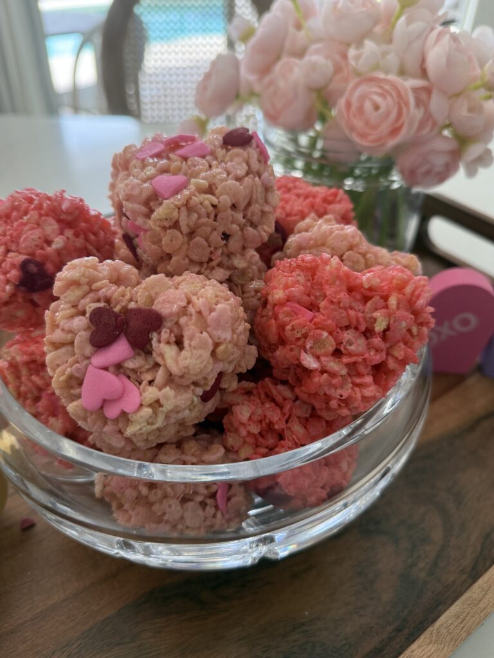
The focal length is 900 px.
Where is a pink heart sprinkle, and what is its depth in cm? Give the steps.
Pixel: (124, 401)
Edges: (108, 417), (136, 385)
Size in pixels = √((136 - 108)² + (417 - 385)²) = 43 px
Actual size ≈ 1.3 cm
Distance from the camera = focal length · actual size / size in pixels = 900 · 1.3 / 43 = 27.2 cm
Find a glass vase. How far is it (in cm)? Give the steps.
Pixel: (357, 181)
Edges: (264, 124), (417, 227)
Size in pixels = √((417 - 264)² + (227 - 124)²) = 184 px
Actual size ≈ 9.8 cm
Distance from the camera = focal length · actual size / size in pixels = 900 · 9.8 / 184 = 47.9 cm
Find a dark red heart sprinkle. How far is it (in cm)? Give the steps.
Pixel: (105, 326)
Edges: (100, 347), (110, 308)
Size in pixels = √((110 - 100)² + (347 - 308)²) = 40 px
Actual size ≈ 1.3 cm
Distance from the camera = focal length · actual size / size in pixels = 900 · 1.3 / 40 = 29.2 cm
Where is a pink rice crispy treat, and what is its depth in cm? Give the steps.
Pixel: (164, 353)
Edges: (47, 323), (247, 368)
Size in pixels = √((247 - 47)² + (368 - 323)²) = 205 px
Actual size ≈ 6.6 cm
Distance from the camera = focal length · actual size / size in pixels = 900 · 6.6 / 205 = 29.0 cm
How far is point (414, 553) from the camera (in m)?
0.356
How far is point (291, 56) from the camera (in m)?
0.444
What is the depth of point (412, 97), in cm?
40.1
